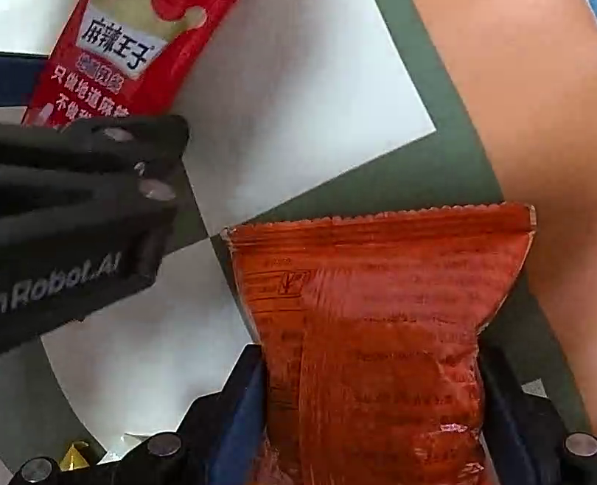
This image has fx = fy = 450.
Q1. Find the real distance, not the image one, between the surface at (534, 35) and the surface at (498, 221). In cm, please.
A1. Just about 4.8 cm.

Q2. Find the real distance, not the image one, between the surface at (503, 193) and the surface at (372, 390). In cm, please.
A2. Just about 5.4 cm.

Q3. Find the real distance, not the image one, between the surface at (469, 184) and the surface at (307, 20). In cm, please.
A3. Just about 6.1 cm.

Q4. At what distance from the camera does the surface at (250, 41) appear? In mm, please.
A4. Around 119 mm.

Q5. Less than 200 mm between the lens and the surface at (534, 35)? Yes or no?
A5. Yes

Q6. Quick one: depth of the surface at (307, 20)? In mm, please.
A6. It's about 113 mm away.

